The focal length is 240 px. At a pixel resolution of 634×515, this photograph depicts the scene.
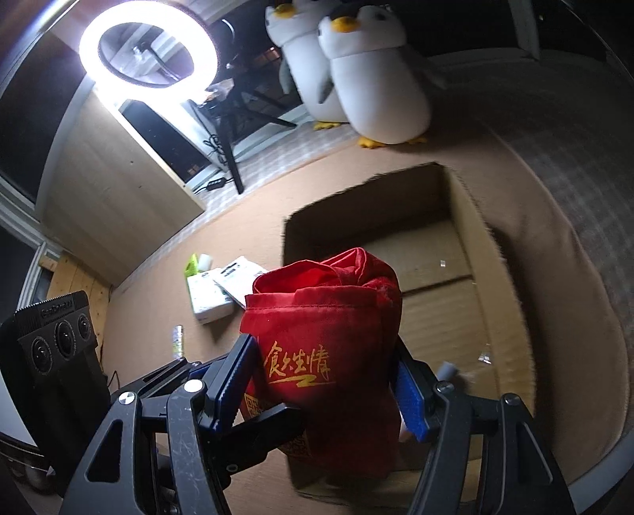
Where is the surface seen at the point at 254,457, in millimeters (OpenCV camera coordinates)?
(-26, 74, 76)

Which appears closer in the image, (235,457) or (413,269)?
(235,457)

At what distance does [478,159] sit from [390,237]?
16.2 cm

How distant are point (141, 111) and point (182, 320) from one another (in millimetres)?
475

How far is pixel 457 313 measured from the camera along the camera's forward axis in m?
0.185

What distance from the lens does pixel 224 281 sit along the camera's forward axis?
309 millimetres

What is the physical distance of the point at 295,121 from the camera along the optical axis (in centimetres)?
46.4

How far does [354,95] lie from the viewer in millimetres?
238

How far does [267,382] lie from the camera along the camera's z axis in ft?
0.337

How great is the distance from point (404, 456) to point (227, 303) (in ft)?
0.876

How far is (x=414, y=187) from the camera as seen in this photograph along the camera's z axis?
0.680 ft

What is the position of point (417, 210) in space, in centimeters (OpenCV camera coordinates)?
(10.1, -6.6, 22.9)

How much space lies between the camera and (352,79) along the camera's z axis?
21.7cm

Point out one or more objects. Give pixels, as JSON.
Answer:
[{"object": "lit ring light", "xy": [149, 51]}, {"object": "pale wooden cabinet", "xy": [114, 190]}]

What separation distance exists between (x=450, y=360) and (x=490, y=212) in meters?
0.156

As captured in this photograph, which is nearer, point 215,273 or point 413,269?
point 413,269

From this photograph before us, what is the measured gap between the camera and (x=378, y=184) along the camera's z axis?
208mm

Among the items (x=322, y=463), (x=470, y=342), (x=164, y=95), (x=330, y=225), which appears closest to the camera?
(x=322, y=463)
